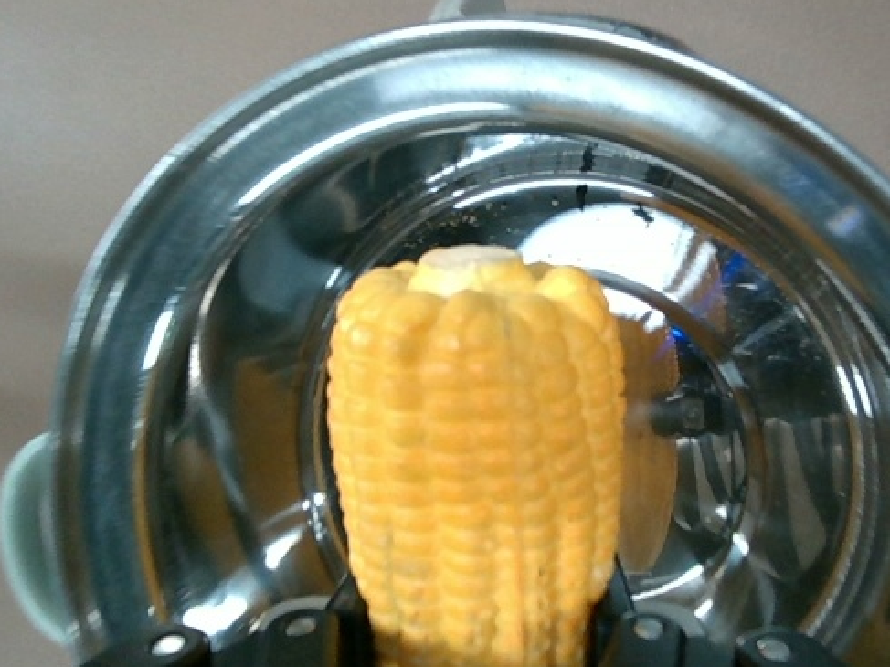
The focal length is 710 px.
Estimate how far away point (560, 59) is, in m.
0.14
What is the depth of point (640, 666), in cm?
10.4
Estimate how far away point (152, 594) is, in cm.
18.5
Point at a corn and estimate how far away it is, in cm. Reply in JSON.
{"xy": [476, 457], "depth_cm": 11.2}
